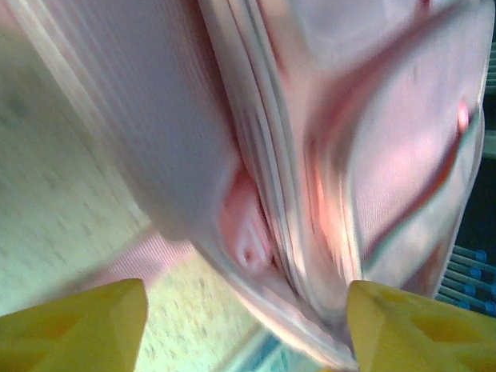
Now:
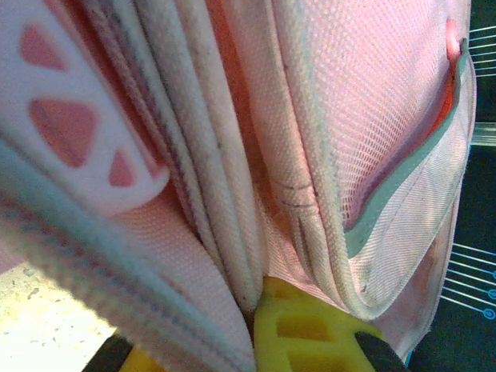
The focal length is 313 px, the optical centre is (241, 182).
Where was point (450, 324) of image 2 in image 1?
hidden
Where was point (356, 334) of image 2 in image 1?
on the gripper
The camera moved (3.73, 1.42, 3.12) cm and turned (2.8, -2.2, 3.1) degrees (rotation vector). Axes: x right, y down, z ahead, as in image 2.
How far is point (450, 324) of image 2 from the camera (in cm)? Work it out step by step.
In image 1: hidden, so can't triangulate
Depth by eye ~ 58.3 cm
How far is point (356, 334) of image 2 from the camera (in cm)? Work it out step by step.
In image 1: it moves with the camera, so can't triangulate
Depth by eye ~ 6.1 cm
